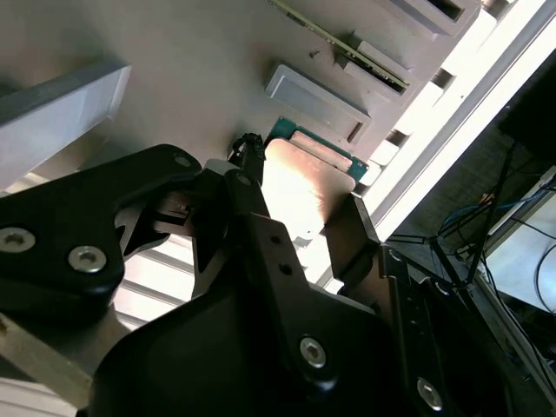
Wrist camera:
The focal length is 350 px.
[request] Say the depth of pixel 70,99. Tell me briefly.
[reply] Estimated at 137 millimeters.
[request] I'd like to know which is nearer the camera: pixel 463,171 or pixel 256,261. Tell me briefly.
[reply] Pixel 256,261, it seems.
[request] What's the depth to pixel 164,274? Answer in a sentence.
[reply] Its depth is about 268 millimeters.
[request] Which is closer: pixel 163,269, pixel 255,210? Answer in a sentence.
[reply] That would be pixel 255,210.
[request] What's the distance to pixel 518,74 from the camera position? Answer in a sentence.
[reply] It's roughly 187 millimeters from the lens.
